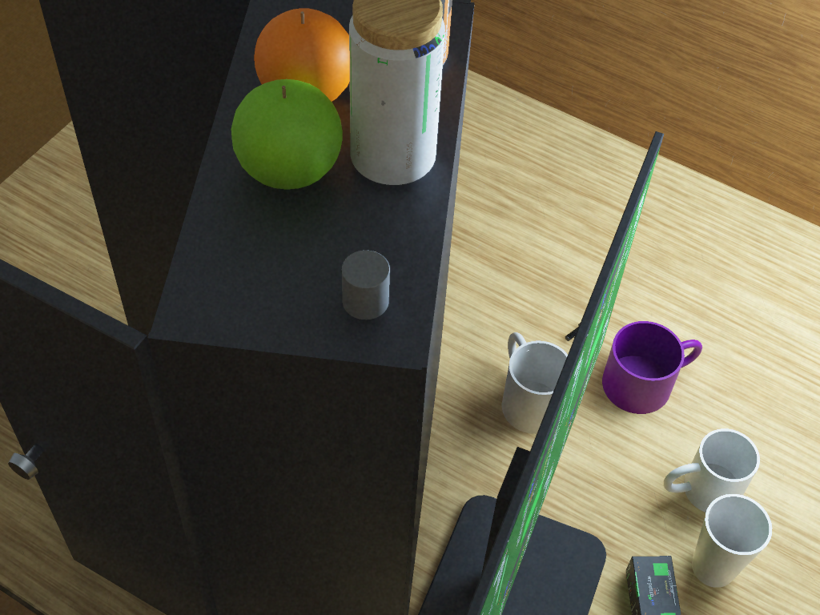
What distance is the cup at pixel x=735, y=533 from the camera at? Measure in centimetres. A rough figure will do.
=> 131 cm
From where this photo was taken, how far away is the cylinder at pixel x=365, y=284? Measure in centimetres. A rough figure will do.
=> 80 cm
how far apart the cylinder at pixel x=365, y=284 and the spot at x=87, y=528
Measure in centimetres. A rough figure will do.
=> 54 cm
I'd like the distance from the camera to the mug at pixel x=723, y=460. Measure in centimetres. A rough figure will do.
=> 140 cm
What is the depth value of the spot at x=87, y=528? Measure in centimetres. A rough figure will do.
=> 119 cm
Depth reading at the spot at x=169, y=600? Measure in centimetres. A rough figure will do.
=> 123 cm
Quick sanity check: the spot at x=400, y=321 more than 30 cm out from the camera?
=> yes
am i right that the spot at x=796, y=321 is further from camera than the spot at x=117, y=200
=> yes
